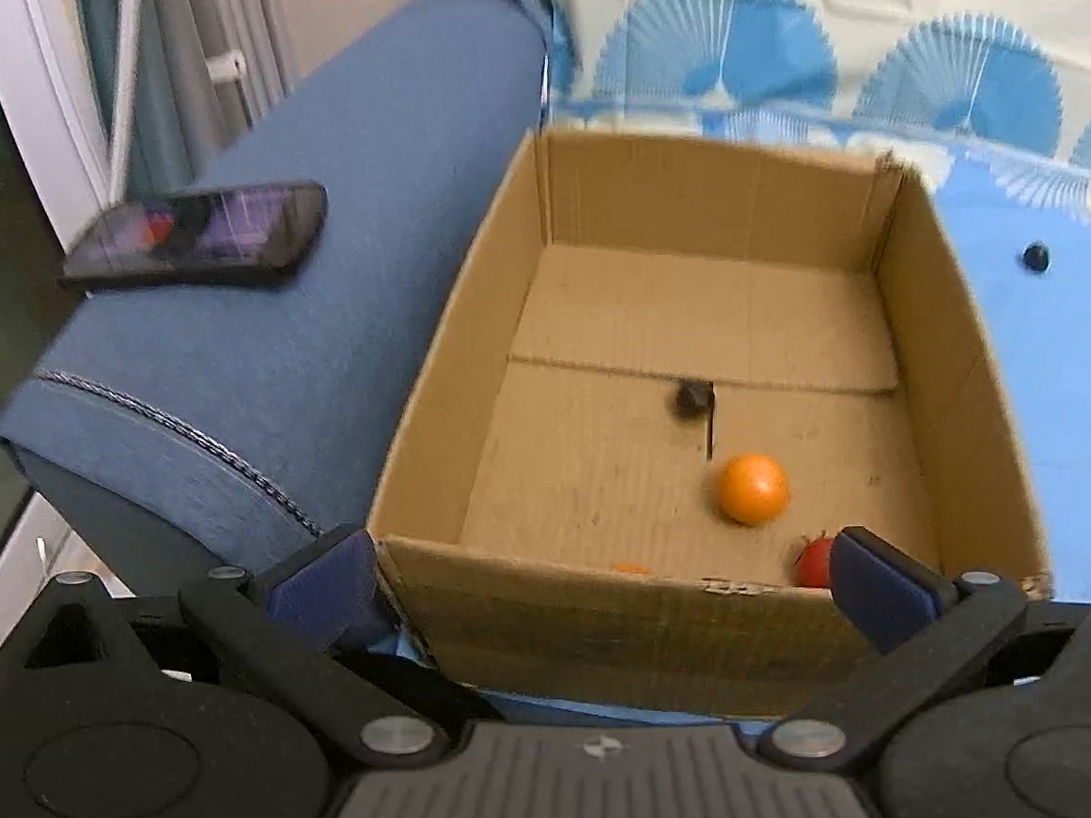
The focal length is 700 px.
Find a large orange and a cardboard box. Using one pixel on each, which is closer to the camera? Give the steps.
Large orange: pixel (755, 487), depth ≈ 36.4 cm
Cardboard box: pixel (624, 267), depth ≈ 53.0 cm
Comparison: 36.4 < 53.0
Closer: large orange
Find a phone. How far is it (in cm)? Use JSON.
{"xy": [253, 237], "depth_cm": 32.4}
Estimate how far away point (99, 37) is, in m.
0.65
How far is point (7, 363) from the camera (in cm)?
83.2
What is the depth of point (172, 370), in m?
0.28
